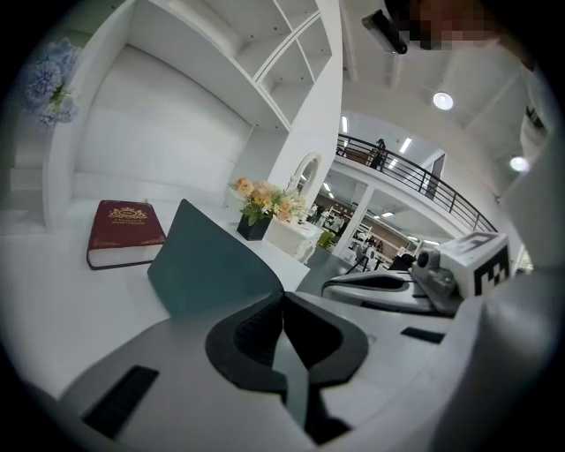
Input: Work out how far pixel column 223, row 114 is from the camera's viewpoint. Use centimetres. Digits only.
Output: 48.0
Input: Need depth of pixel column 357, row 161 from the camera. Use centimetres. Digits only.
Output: 370.4
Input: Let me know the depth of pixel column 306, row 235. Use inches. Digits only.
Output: 45.3
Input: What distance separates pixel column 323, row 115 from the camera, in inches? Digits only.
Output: 45.0
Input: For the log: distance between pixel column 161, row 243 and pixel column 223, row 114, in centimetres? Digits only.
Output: 61.4
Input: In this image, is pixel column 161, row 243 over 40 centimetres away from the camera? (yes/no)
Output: no
